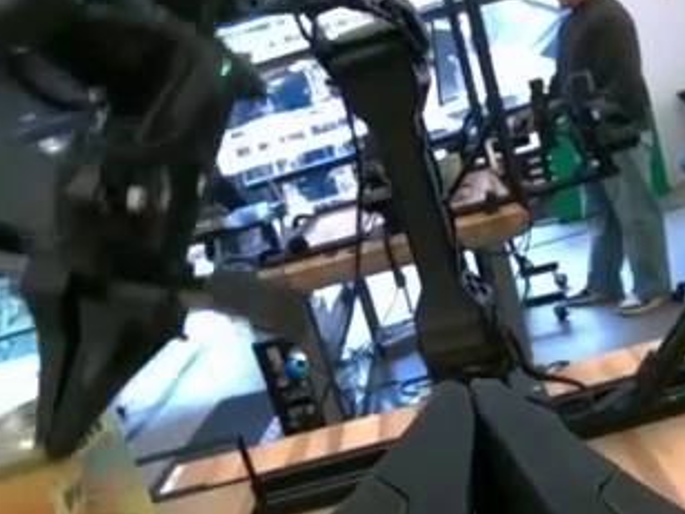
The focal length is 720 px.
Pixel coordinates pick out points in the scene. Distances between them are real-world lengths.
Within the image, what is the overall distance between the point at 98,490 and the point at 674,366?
51.3 centimetres

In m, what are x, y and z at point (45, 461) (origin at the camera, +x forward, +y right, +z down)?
(0.362, -0.146, 0.101)

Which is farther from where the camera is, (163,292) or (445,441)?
(163,292)

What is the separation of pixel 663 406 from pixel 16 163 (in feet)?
1.91

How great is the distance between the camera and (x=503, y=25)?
12.310 ft

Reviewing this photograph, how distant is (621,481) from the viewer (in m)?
0.07

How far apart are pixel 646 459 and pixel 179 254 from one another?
18.51 inches

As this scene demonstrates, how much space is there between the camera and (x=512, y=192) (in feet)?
6.75

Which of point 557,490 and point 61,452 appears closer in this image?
point 557,490

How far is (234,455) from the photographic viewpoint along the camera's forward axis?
852 mm

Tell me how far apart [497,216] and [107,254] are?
1.65m

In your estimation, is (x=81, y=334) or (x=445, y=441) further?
(x=81, y=334)

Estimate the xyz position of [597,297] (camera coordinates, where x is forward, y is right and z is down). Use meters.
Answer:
(3.294, 1.198, 0.188)

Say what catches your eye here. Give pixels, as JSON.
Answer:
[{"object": "person", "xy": [603, 103]}]

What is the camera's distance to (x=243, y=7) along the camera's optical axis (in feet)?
1.26

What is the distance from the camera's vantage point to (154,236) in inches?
12.98

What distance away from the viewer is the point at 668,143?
404.4cm

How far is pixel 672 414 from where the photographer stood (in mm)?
656
